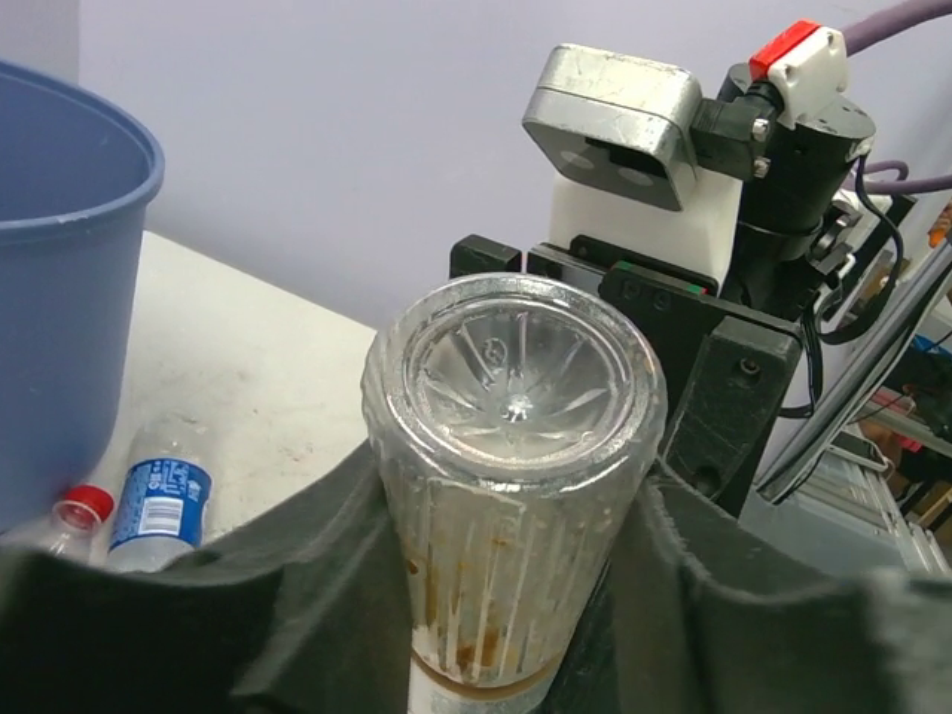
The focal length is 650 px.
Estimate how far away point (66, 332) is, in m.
0.378
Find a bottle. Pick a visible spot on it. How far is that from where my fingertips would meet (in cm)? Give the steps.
Where the fingertips would meet: pixel (515, 438), depth ≈ 14.9 cm
Bottle: pixel (158, 531), depth ≈ 44.7 cm
Ahead = object depth − fingertip depth = 44.7 − 14.9 = 29.8 cm
Right of the fingertips ≈ -26.1 cm
Down from the fingertips ≈ 10.0 cm
Total distance = √(ahead² + right² + down²) = √(29.8² + (-26.1)² + 10.0²) = 40.9 cm
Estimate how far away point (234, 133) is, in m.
0.795
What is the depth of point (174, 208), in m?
0.859
